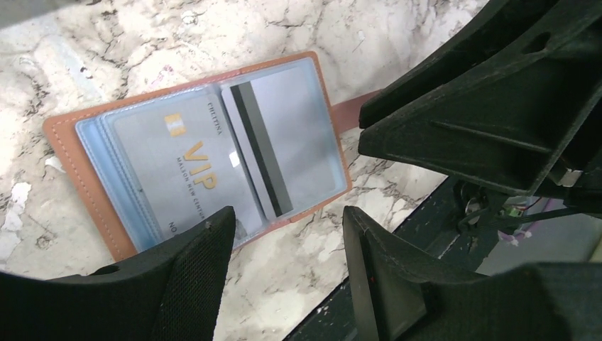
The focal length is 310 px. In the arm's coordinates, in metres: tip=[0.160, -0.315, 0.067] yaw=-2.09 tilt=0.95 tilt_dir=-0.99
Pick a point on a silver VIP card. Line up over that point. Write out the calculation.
Silver VIP card: at (177, 166)
Going straight down, the gripper lands at: (249, 200)
Offset right in the image ~ -0.042 m
Offset up in the image ~ 0.022 m
Image right, in the arm's axes = (cos(yaw), sin(yaw)) = (cos(-2.09), sin(-2.09)) = (-0.496, -0.868)
Image up, in the arm's axes = (-sin(yaw), cos(yaw)) = (0.868, -0.496)
Move = offset right * image right + offset up * image up = -0.042 * (-0.496, -0.868) + 0.022 * (0.868, -0.496) = (0.040, 0.026) m
Goal = tip + move = (0.160, -0.315) + (0.040, 0.026) = (0.200, -0.289) m
Length of the move = sqrt(0.040**2 + 0.026**2) = 0.048 m
Already lined up (within 0.02 m)? 0.048 >= 0.02, so no
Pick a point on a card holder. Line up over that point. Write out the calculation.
Card holder: at (74, 153)
Going straight down, the gripper lands at: (249, 200)
Offset right in the image ~ -0.087 m
Offset up in the image ~ 0.030 m
Image right, in the arm's axes = (cos(yaw), sin(yaw)) = (cos(-2.09), sin(-2.09)) = (-0.496, -0.868)
Image up, in the arm's axes = (-sin(yaw), cos(yaw)) = (0.868, -0.496)
Move = offset right * image right + offset up * image up = -0.087 * (-0.496, -0.868) + 0.030 * (0.868, -0.496) = (0.069, 0.061) m
Goal = tip + move = (0.160, -0.315) + (0.069, 0.061) = (0.229, -0.254) m
Length of the move = sqrt(0.069**2 + 0.061**2) = 0.092 m
Already lined up (within 0.02 m)? 0.092 >= 0.02, so no
